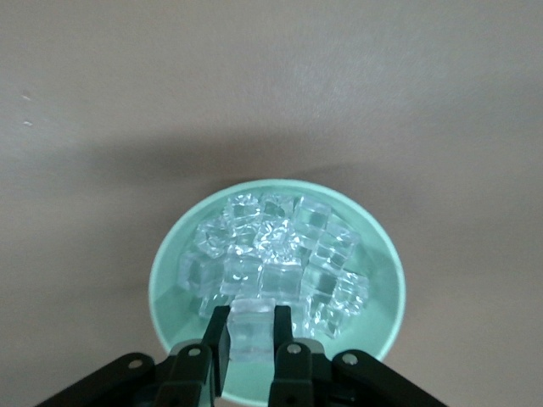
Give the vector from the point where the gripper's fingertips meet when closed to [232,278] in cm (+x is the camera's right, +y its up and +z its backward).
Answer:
(-1.3, 1.7, -2.7)

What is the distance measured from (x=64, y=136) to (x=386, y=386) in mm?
218

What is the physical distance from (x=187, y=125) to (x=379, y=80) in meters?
0.12

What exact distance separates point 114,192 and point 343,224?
14.6 centimetres

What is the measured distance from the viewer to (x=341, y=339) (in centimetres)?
19.9

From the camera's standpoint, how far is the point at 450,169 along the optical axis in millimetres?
207

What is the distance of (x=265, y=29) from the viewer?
18.7 cm

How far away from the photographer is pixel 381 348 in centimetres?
17.8

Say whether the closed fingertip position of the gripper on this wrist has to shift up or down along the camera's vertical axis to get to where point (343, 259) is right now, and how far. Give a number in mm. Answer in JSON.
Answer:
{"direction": "up", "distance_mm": 28}

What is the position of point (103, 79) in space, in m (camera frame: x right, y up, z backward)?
(-0.101, 0.075, -0.194)

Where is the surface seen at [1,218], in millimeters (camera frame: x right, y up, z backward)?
(-181, -9, -217)

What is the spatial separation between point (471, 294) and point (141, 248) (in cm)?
23.2

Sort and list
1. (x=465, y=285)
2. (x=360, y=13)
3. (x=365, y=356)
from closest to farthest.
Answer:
(x=365, y=356) → (x=360, y=13) → (x=465, y=285)

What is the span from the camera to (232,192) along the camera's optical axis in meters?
0.16

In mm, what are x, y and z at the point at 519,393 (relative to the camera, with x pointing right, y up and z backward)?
(189, -145, -251)

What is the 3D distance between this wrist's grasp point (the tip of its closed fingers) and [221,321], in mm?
27

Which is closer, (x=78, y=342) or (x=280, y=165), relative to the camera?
(x=280, y=165)

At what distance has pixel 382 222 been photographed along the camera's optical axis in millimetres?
217

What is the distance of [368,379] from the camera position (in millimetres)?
98

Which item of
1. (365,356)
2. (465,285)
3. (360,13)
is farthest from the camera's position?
(465,285)

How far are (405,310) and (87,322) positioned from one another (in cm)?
23.0

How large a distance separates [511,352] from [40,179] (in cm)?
35.2

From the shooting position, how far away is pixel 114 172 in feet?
0.69

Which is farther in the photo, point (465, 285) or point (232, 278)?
point (465, 285)

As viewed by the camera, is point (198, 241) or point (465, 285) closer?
point (198, 241)

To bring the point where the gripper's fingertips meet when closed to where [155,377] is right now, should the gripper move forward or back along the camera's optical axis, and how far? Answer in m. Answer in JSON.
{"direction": "back", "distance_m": 0.055}

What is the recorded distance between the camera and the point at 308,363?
109 mm
